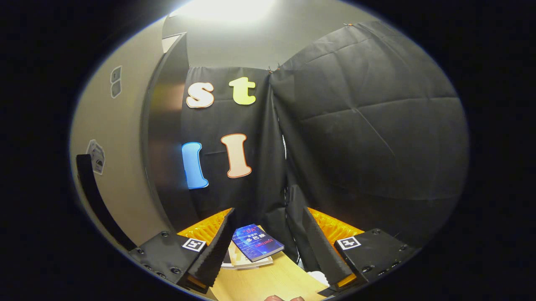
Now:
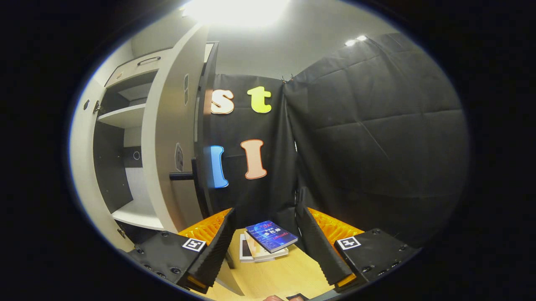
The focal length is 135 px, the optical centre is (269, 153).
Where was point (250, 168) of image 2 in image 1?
[232, 165]
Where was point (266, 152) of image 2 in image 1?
[250, 147]
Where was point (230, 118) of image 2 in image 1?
[209, 112]
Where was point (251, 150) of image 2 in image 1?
[232, 146]
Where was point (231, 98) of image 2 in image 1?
[211, 91]
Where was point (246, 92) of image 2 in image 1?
[227, 84]
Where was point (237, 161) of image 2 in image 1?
[217, 158]
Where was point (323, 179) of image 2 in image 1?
[314, 177]
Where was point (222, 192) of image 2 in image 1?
[201, 193]
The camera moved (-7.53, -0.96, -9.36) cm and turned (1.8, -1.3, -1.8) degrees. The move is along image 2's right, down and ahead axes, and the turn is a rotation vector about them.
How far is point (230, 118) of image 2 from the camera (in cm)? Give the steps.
In image 1: (209, 112)
Lens distortion: too large to triangulate
Depth by eye ≈ 82.3 cm
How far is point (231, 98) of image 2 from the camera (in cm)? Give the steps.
In image 1: (211, 91)
Lens distortion: too large to triangulate
Depth by eye ≈ 83.4 cm
